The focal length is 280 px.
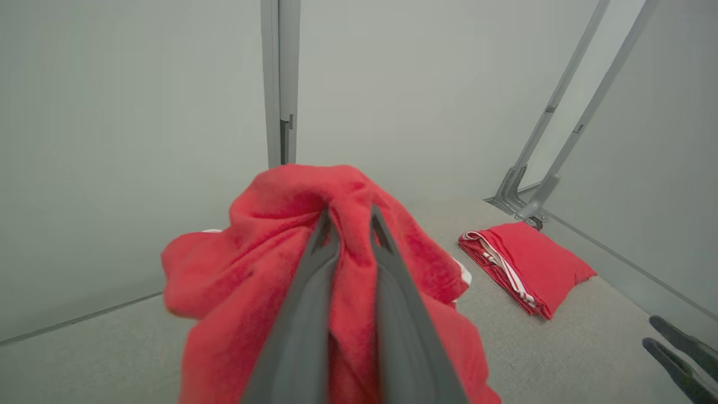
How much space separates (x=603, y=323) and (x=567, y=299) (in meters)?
0.057

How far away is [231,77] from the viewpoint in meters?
0.477

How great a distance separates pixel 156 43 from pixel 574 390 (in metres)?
0.740

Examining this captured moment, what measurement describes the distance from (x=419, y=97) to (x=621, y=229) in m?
0.700

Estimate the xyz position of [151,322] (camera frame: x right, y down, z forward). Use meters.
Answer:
(-0.254, 0.157, 0.330)

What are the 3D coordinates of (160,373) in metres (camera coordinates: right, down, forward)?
(-0.210, 0.190, 0.282)

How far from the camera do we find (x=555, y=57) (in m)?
0.891

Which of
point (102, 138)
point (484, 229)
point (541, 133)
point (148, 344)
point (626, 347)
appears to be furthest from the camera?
point (541, 133)

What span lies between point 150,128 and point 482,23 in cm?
76.2

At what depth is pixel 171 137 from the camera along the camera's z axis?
0.482m

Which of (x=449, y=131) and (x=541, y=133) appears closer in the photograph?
(x=449, y=131)

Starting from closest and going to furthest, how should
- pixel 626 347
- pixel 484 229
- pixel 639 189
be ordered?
pixel 626 347 → pixel 484 229 → pixel 639 189

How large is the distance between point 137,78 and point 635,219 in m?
1.190

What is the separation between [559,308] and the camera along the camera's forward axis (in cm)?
42.1

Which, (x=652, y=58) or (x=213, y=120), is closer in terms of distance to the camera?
(x=213, y=120)

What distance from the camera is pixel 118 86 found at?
0.404 m

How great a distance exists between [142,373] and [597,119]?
115.0 centimetres

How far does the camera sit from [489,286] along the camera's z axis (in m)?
0.432

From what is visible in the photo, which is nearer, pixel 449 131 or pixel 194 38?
pixel 194 38

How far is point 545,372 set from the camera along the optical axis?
337 mm

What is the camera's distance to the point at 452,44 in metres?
0.664

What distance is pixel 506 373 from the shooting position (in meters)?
0.328

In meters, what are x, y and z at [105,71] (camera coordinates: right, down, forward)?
(-0.369, -0.182, 0.386)
